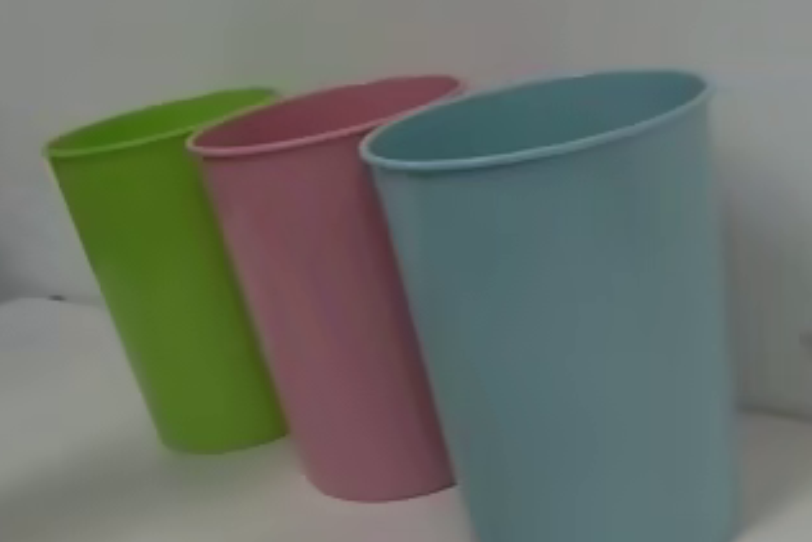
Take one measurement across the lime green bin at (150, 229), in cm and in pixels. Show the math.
Actual size: about 25.6 cm
Edge pixels: (158, 107), (169, 446)
Size in pixels = sqrt((169 - 158)^2 + (446 - 107)^2) = 339 px
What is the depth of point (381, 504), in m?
0.616
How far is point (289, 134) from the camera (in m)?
0.640
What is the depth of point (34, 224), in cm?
107.6
